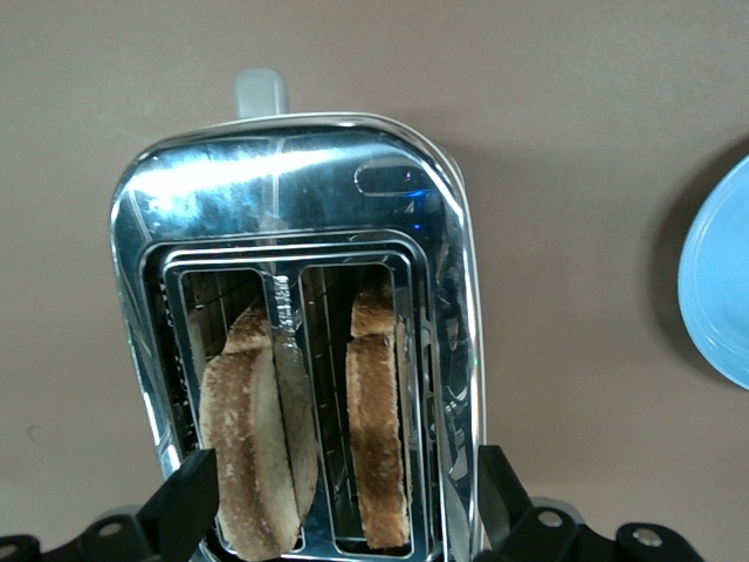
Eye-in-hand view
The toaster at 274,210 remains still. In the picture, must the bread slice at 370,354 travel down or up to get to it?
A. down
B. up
B. up
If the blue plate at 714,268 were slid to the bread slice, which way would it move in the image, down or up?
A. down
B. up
A. down
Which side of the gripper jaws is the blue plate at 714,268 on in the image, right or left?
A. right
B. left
A. right
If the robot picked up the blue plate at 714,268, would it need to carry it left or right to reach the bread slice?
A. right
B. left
B. left
